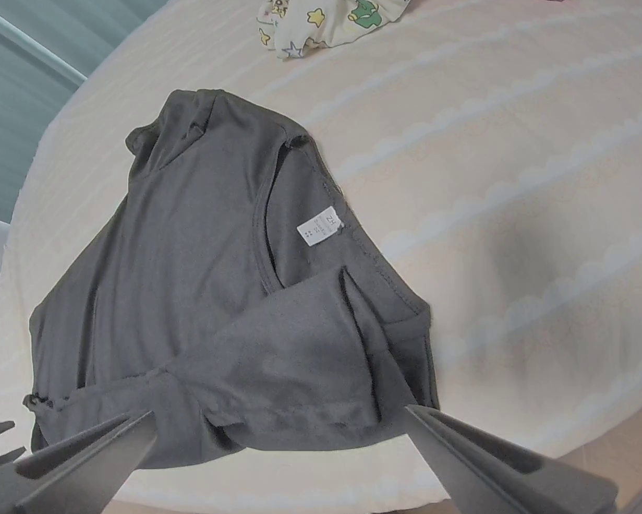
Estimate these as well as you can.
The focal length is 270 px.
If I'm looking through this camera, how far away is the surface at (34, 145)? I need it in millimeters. 1105
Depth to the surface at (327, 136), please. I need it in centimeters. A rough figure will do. 24
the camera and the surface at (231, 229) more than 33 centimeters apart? No
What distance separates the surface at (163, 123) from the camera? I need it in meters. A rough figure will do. 0.33
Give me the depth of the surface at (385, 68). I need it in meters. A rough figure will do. 0.24
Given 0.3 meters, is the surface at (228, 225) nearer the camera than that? Yes
